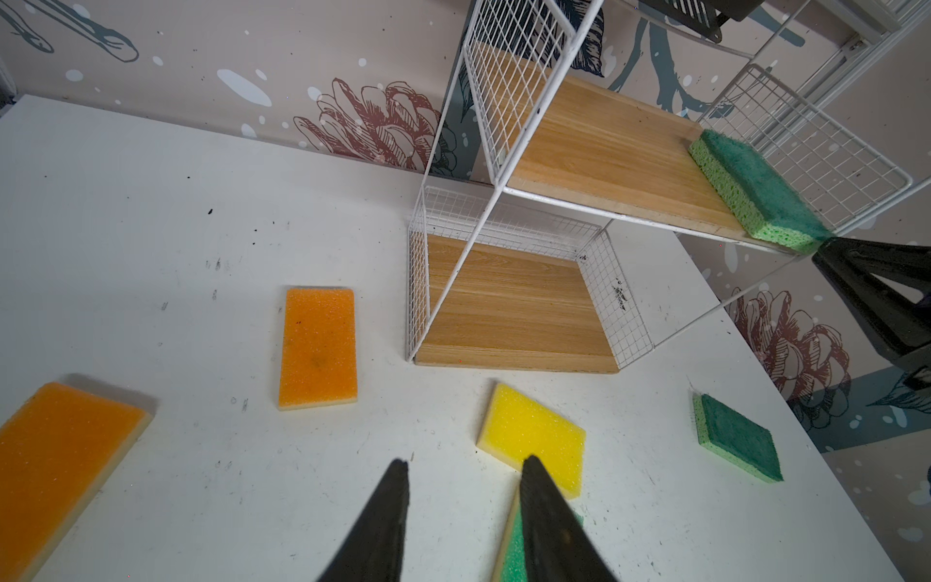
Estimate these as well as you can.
### Using only one horizontal arrow key, which one, right or left, walks a crosshair from the yellow sponge near (521,429) onto the orange sponge near (318,348)?
Left.

### Which side of the orange sponge near (318,348) is its near side to the gripper, left or right, as the camera sees it?
Right.

